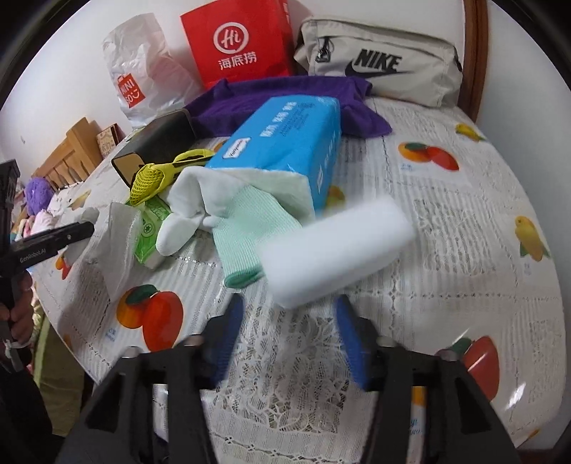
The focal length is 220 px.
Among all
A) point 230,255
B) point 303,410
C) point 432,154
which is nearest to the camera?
point 303,410

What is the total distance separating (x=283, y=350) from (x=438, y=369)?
0.093 m

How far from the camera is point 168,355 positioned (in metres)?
0.064

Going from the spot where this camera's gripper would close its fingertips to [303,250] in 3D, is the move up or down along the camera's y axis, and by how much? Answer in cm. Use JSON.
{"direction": "up", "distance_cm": 3.2}

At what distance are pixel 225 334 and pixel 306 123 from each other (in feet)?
0.552

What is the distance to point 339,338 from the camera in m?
0.124

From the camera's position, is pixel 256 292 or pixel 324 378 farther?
pixel 256 292

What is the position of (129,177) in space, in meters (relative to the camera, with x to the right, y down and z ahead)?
(-0.236, -0.096, 0.248)

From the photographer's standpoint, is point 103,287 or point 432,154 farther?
point 432,154

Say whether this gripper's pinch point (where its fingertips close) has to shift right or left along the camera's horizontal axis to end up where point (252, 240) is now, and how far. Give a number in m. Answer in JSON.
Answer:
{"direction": "left", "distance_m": 0.028}

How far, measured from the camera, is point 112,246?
164 millimetres

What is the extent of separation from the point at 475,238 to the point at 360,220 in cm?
12.8

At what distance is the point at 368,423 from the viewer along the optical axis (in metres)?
0.089

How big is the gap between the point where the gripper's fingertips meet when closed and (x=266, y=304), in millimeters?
24

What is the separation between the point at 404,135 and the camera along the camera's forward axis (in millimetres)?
246

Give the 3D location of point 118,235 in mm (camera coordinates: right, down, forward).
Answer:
(-163, -8, 162)

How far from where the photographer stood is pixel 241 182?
149mm

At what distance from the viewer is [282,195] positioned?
0.509ft

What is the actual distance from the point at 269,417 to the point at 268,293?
0.084 m

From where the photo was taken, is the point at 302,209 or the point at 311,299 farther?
the point at 302,209

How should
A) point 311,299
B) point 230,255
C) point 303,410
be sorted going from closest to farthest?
point 303,410 → point 311,299 → point 230,255

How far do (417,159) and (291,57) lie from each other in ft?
1.294

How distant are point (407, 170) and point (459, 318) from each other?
16.0cm

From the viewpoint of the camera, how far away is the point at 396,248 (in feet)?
0.402

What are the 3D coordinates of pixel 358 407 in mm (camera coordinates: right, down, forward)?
(40, 95, 96)

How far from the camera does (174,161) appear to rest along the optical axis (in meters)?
0.222

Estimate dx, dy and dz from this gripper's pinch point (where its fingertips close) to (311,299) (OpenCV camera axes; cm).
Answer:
(1.2, -0.1, 0.5)
